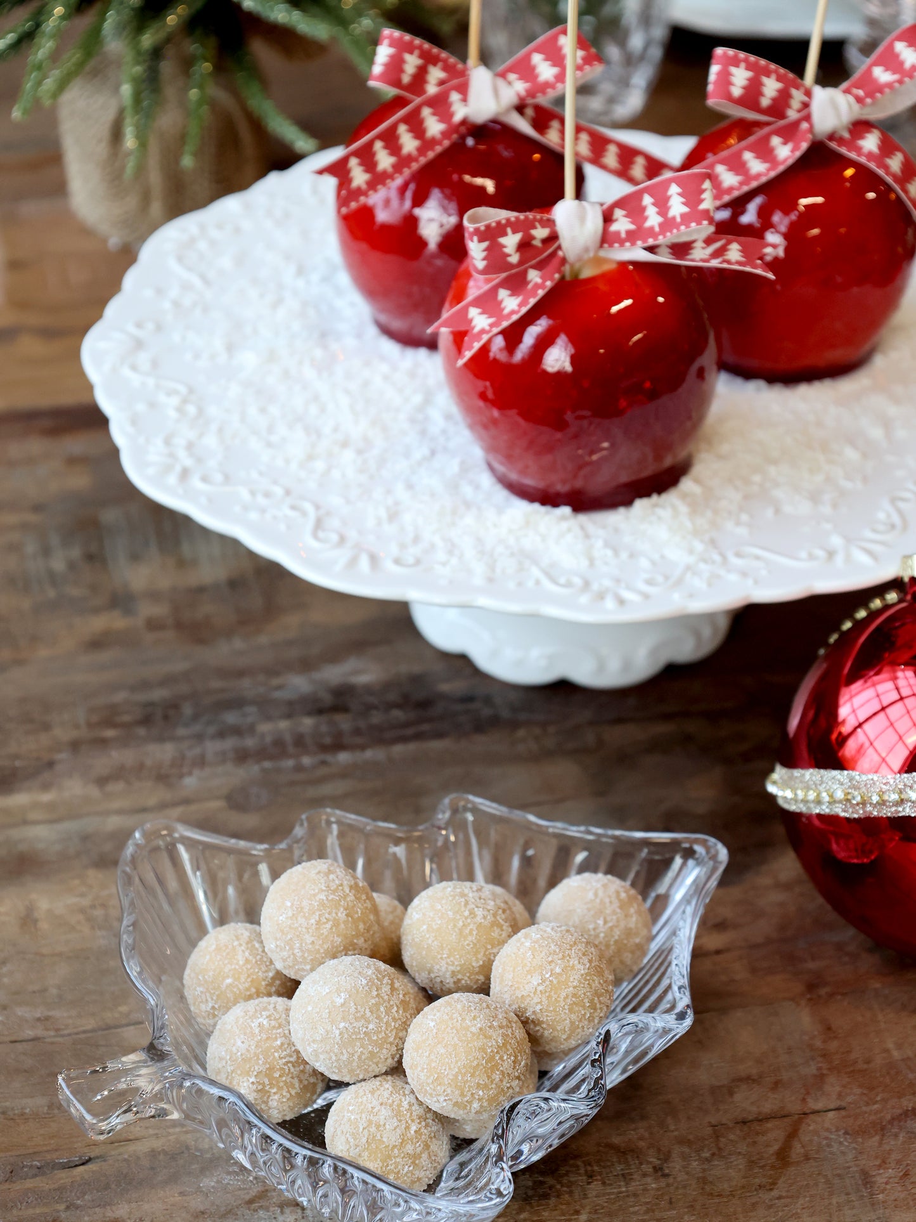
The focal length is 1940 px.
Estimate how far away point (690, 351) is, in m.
0.507
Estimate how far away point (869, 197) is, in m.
0.538
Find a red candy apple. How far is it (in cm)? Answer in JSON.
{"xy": [590, 384], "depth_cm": 50.0}
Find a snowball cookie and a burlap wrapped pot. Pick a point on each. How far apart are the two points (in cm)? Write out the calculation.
Snowball cookie: at (353, 1017), depth ~ 42.9 cm
Burlap wrapped pot: at (163, 156), depth ~ 73.5 cm
Gap across the image ~ 27.7 cm
Depth gap = 73.5 - 42.9 = 30.6 cm
Total distance = sqrt(gap across the image**2 + depth gap**2) = sqrt(27.7**2 + 30.6**2) = 41.3 cm
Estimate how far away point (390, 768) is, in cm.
54.3
